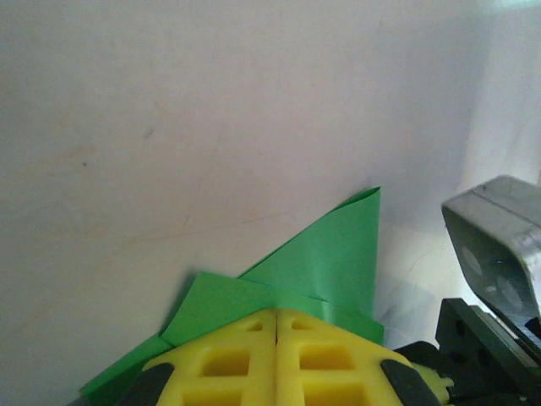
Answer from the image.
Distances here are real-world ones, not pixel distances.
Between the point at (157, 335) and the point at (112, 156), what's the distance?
The distance is about 3.7 centimeters.

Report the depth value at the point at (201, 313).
7.4 centimeters from the camera.

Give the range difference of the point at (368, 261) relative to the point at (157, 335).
5.7 centimeters farther.

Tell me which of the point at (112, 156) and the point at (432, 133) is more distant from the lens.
The point at (432, 133) sits farther back.

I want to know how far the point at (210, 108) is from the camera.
I'd estimate 6.3 centimeters.

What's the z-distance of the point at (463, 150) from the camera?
About 18.4 centimeters from the camera.

